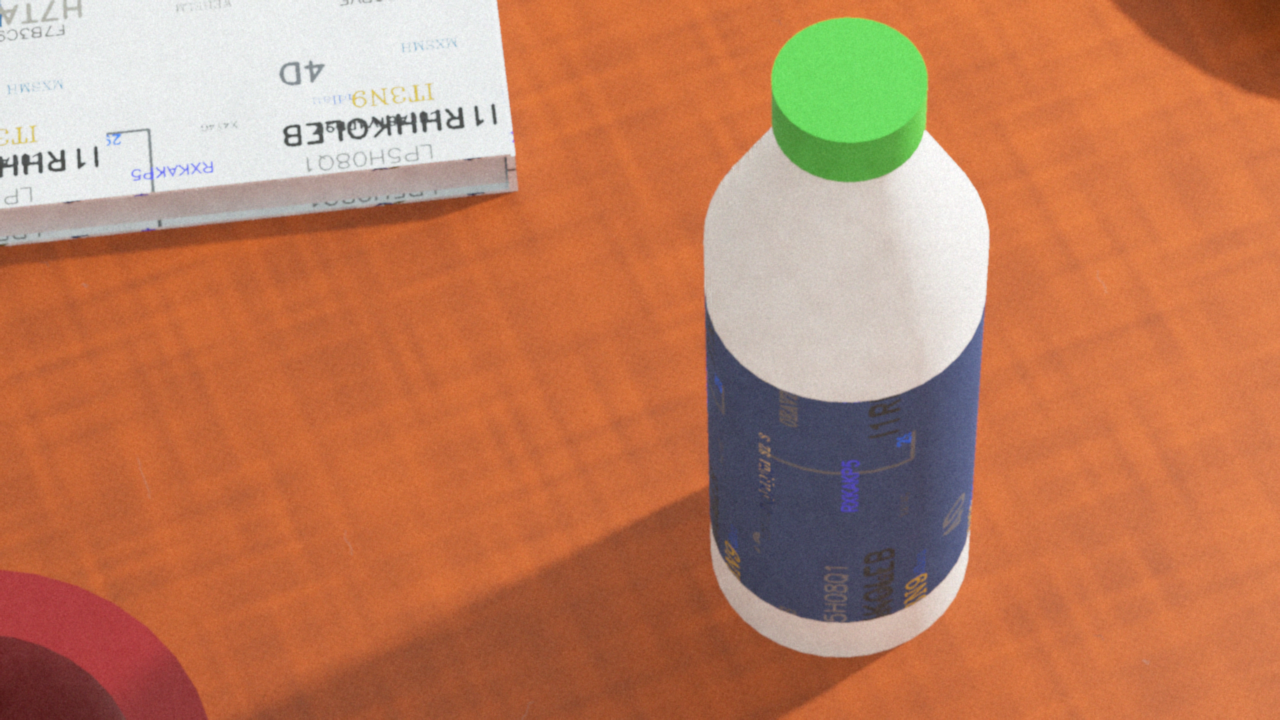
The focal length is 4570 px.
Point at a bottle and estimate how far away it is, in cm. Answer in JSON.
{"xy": [843, 352], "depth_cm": 90.3}
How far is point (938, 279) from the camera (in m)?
0.902
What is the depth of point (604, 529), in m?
1.023
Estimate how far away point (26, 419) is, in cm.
104.3
